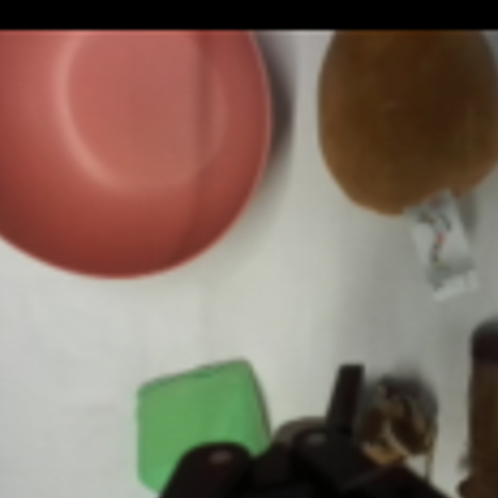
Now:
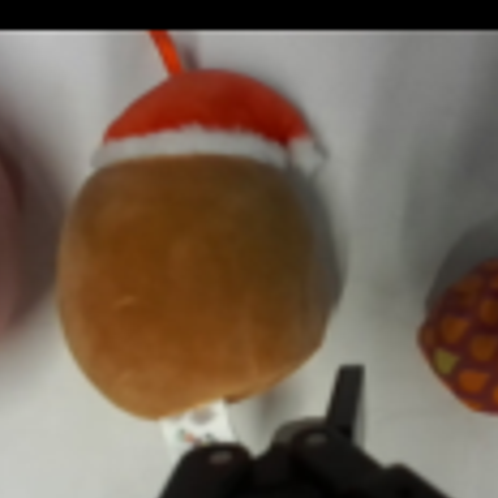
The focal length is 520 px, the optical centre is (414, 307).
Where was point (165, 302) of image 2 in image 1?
[418, 103]
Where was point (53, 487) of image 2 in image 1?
[276, 324]
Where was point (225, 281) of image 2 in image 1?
[456, 85]
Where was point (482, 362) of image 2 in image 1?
out of view
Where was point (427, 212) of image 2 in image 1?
out of view
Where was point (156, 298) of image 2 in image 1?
[412, 100]
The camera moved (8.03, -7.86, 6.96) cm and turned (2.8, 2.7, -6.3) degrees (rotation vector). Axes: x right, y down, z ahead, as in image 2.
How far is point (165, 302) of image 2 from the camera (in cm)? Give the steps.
Match in image 1: (418, 103)
Lens distortion: small
With the camera's turn undone = (418, 103) rotated by (-2.8, -2.7, 6.3) degrees = (414, 132)
Shift in x = 414 - 165 = 249 px
Pixels from centre = 414 - 414 = 0 px
Depth = (focal length * move right - pixels from centre * move ahead) / shift = (520 * 8.03 - 0 * 6.96) / 249 = (4175.6 - 0) / 249 = 4175.6 / 249 = 16.8 cm
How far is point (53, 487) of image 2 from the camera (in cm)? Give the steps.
Match in image 1: (276, 324)
Lens distortion: small
With the camera's turn undone = (276, 324) rotated by (-2.8, -2.7, 6.3) degrees = (247, 333)
Shift in x = 247 - 53 = 194 px
Pixels from centre = 247 - 414 = -167 px
Depth = (focal length * move right - pixels from centre * move ahead) / shift = (520 * 8.03 - (-167) * 6.96) / 194 = (4175.6 - (-1162.32)) / 194 = 5337.92 / 194 = 27.5 cm
